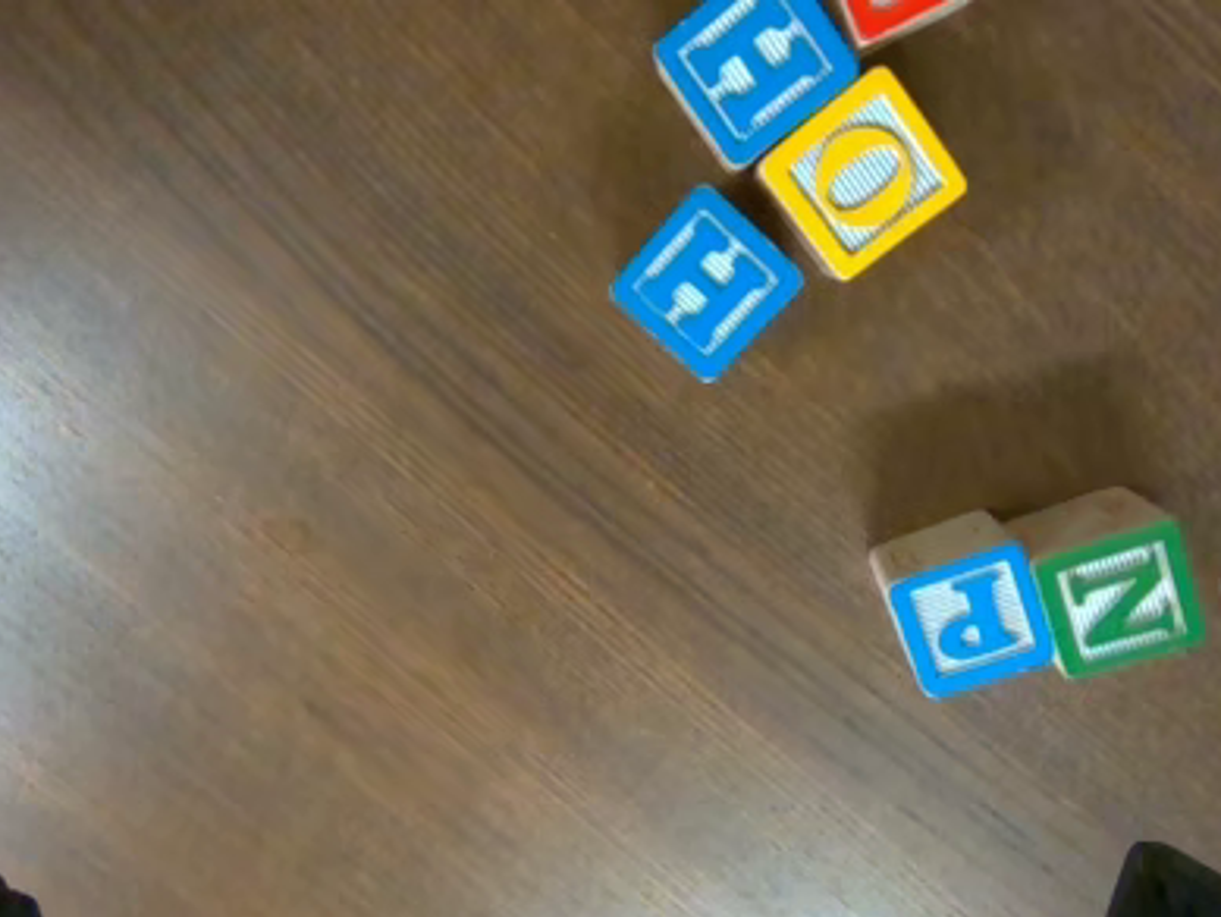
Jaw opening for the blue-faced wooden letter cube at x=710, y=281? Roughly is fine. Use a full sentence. Side to side, the width of the blue-faced wooden letter cube at x=710, y=281 is about 30 millimetres.
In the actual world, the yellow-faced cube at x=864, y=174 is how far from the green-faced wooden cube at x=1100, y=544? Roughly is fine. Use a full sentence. The vector from the yellow-faced cube at x=864, y=174 to the green-faced wooden cube at x=1100, y=544 has a length of 93 millimetres.
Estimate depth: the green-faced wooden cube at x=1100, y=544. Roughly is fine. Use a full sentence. The z-distance from the camera to the green-faced wooden cube at x=1100, y=544 is 217 millimetres.
